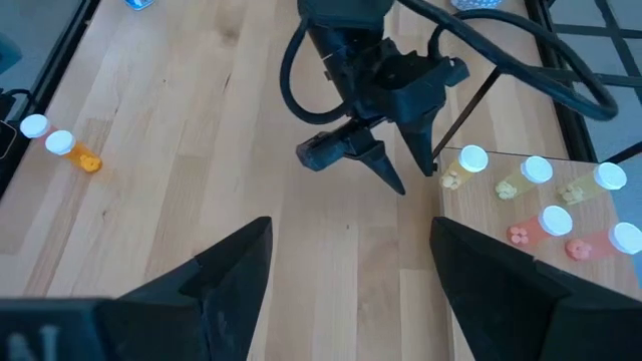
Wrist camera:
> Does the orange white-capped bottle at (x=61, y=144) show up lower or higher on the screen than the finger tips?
higher
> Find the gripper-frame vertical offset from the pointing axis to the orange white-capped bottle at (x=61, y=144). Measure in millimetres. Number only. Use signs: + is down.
31
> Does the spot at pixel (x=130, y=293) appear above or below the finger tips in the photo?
below
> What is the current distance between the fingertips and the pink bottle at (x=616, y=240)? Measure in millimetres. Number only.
314
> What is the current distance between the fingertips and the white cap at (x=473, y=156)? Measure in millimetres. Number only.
253
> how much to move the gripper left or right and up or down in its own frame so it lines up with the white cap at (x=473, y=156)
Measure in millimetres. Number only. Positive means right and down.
(141, 34)
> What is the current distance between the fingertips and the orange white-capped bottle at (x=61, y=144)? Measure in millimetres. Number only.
375
